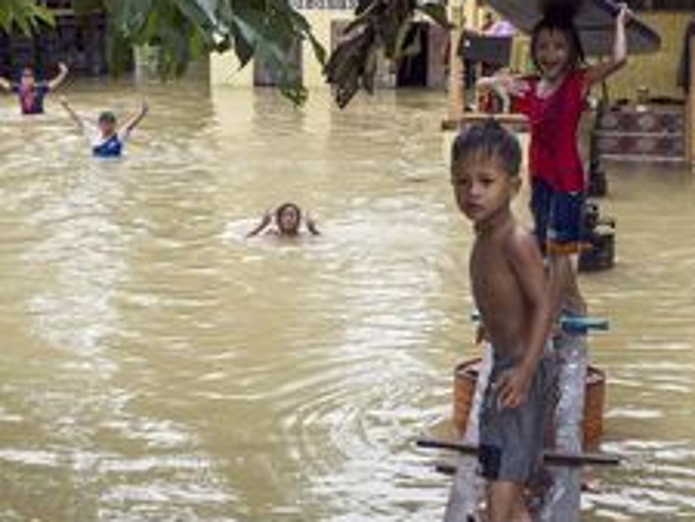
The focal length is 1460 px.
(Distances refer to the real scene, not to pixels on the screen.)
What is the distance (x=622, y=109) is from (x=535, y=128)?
1074 cm

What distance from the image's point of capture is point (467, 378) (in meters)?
6.17

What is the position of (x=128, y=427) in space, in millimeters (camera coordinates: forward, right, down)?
(7212, -1088, 829)

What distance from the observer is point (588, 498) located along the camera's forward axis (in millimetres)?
6194

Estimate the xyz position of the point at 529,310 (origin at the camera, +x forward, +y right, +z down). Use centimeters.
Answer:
(408, 51, 14)

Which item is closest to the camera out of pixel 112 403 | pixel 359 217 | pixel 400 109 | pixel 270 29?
pixel 270 29

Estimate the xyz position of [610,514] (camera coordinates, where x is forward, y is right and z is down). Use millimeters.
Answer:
(6000, 1088, 1050)

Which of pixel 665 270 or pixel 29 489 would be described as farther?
pixel 665 270

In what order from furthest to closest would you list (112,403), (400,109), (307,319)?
(400,109) → (307,319) → (112,403)

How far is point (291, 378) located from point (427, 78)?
922 inches

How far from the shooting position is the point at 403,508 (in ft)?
20.1

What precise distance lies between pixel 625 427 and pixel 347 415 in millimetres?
1403

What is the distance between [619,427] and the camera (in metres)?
7.19

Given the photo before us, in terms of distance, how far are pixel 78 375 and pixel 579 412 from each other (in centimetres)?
354

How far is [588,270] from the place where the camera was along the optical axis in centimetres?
1070

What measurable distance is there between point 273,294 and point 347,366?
76.5 inches

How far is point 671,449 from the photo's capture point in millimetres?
6861

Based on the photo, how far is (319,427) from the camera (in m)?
7.23

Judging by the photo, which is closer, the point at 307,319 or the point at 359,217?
the point at 307,319

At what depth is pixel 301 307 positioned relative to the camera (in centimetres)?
987

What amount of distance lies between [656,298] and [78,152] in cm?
1034

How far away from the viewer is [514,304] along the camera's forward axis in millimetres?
4120

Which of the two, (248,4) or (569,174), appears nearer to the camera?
(248,4)
